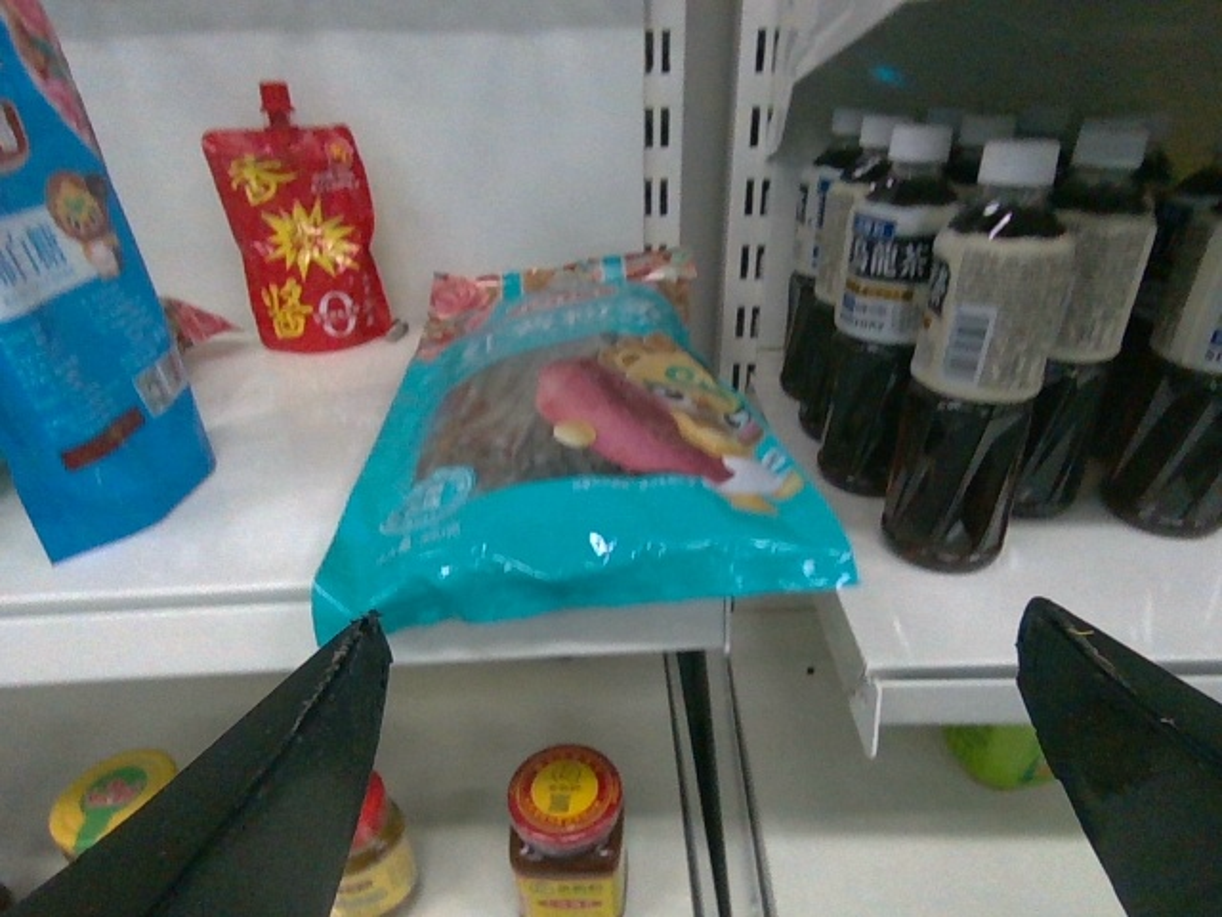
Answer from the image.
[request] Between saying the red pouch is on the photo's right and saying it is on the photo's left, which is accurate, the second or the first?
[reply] the second
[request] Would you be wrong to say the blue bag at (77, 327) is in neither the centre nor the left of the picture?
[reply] yes
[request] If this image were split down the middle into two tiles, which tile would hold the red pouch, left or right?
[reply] left
